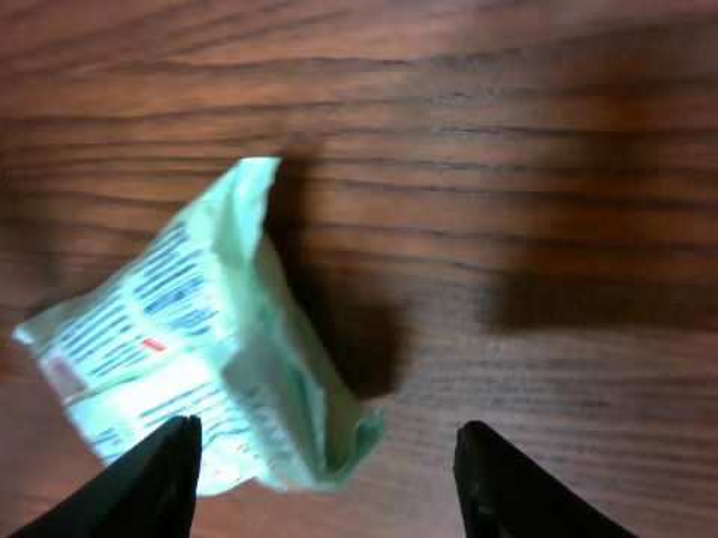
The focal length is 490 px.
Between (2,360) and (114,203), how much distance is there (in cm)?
10.2

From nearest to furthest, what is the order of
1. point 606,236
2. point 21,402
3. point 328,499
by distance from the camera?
point 606,236
point 328,499
point 21,402

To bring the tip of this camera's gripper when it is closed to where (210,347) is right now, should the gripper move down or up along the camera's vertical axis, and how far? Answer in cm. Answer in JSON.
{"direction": "up", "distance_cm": 1.7}

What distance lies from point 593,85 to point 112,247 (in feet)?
0.43

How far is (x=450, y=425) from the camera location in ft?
0.42

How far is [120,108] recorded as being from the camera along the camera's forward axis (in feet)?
0.40

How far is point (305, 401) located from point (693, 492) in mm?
90

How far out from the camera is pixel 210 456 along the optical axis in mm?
128

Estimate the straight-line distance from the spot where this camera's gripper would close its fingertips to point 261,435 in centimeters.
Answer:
1.9

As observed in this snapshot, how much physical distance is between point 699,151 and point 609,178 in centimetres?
1.4

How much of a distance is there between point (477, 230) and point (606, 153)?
0.03 m

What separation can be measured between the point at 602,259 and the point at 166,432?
0.294 feet

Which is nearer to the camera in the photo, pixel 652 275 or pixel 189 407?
pixel 652 275

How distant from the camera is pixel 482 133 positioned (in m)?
0.10

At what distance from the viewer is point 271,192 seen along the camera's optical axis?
0.12 meters

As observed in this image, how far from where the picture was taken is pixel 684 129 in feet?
0.29

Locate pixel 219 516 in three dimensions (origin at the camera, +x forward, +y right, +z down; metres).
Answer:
(0.175, -0.051, 0.091)

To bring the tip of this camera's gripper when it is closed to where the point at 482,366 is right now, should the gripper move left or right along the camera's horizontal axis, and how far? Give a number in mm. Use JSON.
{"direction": "right", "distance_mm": 35}

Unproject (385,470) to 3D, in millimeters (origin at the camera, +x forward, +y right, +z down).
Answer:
(141, 7, 58)

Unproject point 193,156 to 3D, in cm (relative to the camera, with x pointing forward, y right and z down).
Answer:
(12.1, -4.2, -2.9)

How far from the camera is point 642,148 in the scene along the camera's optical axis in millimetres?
91

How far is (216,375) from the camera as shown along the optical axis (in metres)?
0.10

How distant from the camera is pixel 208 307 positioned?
0.10 m

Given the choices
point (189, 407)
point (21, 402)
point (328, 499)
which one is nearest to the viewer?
point (189, 407)

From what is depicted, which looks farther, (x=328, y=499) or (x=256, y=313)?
(x=328, y=499)

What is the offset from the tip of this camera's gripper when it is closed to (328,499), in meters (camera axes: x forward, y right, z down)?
(0.058, -0.004, 0.039)
